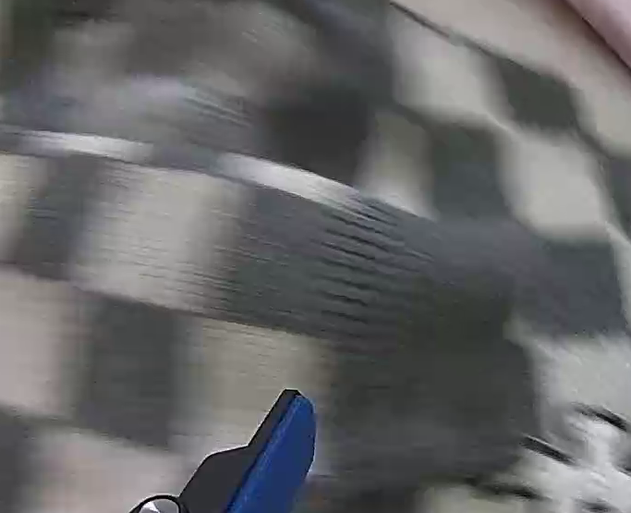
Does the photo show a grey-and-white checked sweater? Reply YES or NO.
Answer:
YES.
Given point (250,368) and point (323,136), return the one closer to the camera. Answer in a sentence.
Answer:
The closer one is point (250,368).
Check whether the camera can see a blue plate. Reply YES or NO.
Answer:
NO.
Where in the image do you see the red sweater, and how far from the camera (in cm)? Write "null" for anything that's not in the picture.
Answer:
null
